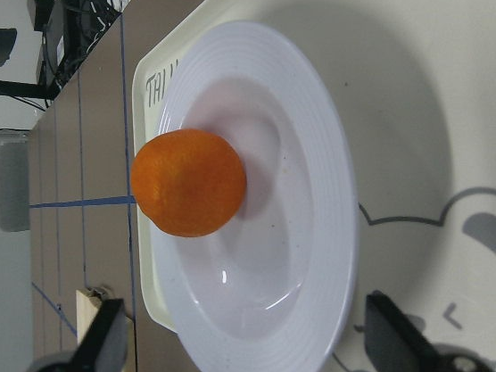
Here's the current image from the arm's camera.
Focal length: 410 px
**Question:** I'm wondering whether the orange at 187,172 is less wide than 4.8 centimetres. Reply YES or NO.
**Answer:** NO.

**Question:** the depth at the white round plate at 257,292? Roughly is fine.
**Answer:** Maybe 28 centimetres.

